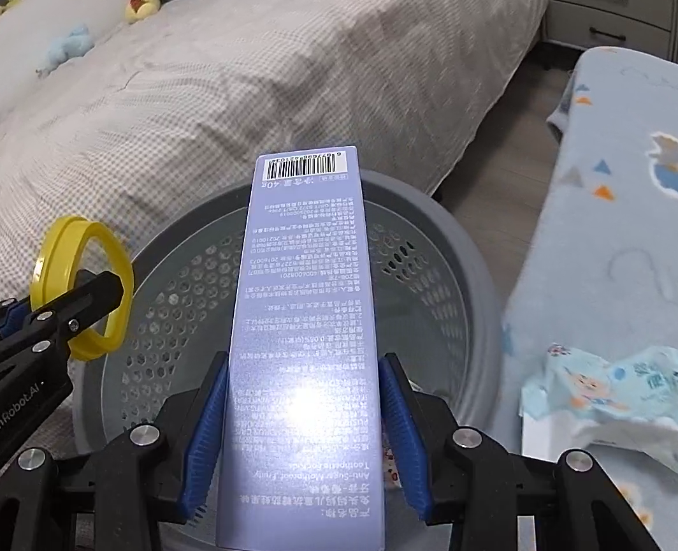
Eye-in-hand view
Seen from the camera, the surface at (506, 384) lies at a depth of 17.9 centimetres.
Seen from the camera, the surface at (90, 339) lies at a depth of 15.8 centimetres.
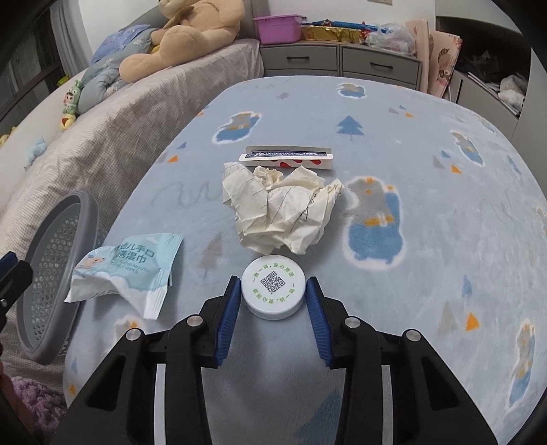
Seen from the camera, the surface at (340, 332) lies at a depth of 7.3 centimetres.
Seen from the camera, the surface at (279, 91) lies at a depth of 32.1 centimetres.
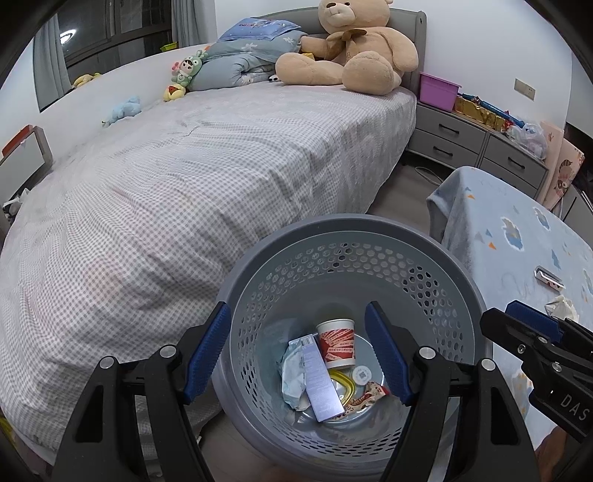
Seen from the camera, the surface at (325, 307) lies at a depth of 36.1 centimetres.
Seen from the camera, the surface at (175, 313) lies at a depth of 22.5 centimetres.
